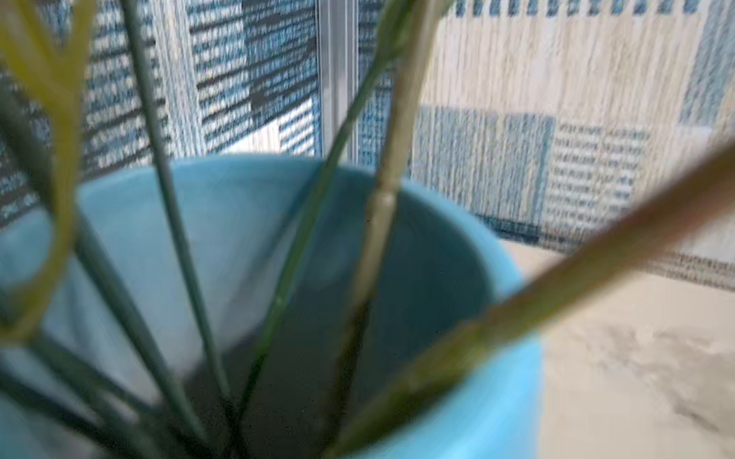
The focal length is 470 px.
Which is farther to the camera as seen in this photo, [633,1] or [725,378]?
[633,1]

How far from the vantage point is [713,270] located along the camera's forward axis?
0.50 meters

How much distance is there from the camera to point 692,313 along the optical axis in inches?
16.41

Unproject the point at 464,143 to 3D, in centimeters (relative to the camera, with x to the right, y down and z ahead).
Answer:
(9.5, -8.7, 52.7)

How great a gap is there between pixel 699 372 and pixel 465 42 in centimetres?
29.5

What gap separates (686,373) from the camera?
0.36m

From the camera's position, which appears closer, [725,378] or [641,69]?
[725,378]

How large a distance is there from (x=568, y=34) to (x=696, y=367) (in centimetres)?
25.3

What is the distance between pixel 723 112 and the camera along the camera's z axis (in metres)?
0.44

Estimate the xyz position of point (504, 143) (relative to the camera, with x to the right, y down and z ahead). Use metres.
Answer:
(0.130, -0.084, 0.513)

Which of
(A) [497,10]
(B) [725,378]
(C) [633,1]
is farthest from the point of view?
(A) [497,10]

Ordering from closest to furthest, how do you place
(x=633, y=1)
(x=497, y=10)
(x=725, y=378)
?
(x=725, y=378) < (x=633, y=1) < (x=497, y=10)

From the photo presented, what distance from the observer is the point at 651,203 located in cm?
5.1

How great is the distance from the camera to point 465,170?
0.54m

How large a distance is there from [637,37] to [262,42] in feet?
1.01

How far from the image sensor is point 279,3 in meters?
0.42

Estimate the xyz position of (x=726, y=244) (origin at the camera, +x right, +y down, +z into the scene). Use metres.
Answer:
(0.290, 0.006, 0.489)

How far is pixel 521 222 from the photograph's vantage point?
54.5 centimetres

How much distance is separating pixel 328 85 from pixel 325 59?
0.091 ft

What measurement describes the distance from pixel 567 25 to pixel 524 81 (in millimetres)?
55

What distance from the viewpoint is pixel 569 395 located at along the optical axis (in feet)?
1.12

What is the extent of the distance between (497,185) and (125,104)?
38.6 cm
